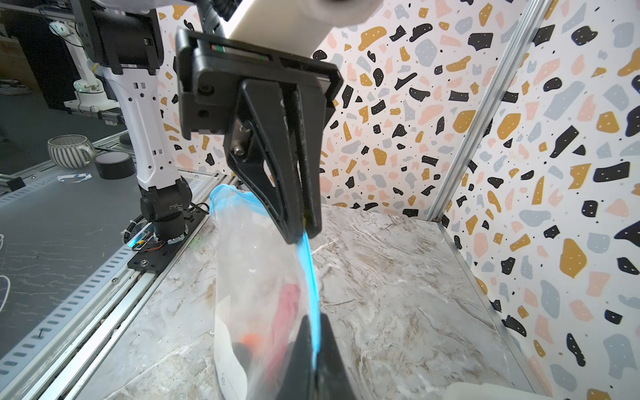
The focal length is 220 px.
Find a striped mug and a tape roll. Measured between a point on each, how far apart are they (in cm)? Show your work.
Striped mug: pixel (72, 152), depth: about 66.7 cm
Tape roll: pixel (114, 163), depth: about 67.4 cm
Offset in the image plane: about 12.3 cm
Depth offset = 67.4 - 66.7 = 0.7 cm
Distance = sqrt(offset in the image plane^2 + depth offset^2) = sqrt(12.3^2 + 0.7^2) = 12.3 cm
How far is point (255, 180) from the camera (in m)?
0.14
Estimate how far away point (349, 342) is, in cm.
40.8
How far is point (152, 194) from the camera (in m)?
0.43
